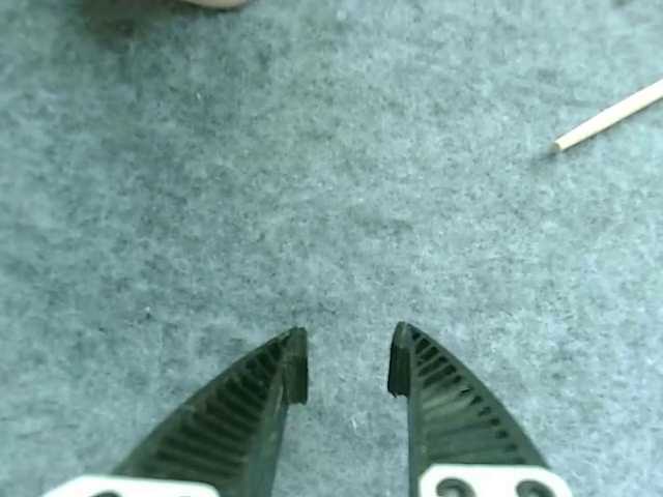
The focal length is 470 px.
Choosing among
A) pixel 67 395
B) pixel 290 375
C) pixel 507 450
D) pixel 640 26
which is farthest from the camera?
pixel 640 26

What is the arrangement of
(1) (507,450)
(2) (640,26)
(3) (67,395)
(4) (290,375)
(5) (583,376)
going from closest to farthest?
(1) (507,450) → (4) (290,375) → (3) (67,395) → (5) (583,376) → (2) (640,26)

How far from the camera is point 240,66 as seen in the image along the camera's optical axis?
14.9cm

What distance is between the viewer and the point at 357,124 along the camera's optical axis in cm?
15.1

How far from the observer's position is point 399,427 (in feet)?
0.461

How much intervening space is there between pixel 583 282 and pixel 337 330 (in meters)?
0.083

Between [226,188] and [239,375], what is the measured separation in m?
0.063

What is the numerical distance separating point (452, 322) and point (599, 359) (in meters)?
0.050

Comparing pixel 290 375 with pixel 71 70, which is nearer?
pixel 290 375

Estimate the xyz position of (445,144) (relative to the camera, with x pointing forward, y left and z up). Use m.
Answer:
(0.155, -0.034, 0.035)

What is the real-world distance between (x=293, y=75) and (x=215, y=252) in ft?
0.204

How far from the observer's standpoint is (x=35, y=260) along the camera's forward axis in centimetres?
13.3

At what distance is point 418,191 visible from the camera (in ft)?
0.496

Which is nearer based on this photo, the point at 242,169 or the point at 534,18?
the point at 242,169

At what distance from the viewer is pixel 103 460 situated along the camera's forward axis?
0.129 meters

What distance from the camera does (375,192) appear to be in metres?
0.149

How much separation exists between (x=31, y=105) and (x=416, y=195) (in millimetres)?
120

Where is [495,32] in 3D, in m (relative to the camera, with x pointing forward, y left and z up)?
(0.163, -0.053, 0.075)

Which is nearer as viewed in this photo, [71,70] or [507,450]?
[507,450]

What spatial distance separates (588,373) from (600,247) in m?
0.041

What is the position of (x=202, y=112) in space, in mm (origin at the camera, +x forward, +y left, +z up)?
(146, 44, 43)

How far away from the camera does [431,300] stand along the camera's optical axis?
14.7 cm

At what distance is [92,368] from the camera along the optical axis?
0.132m
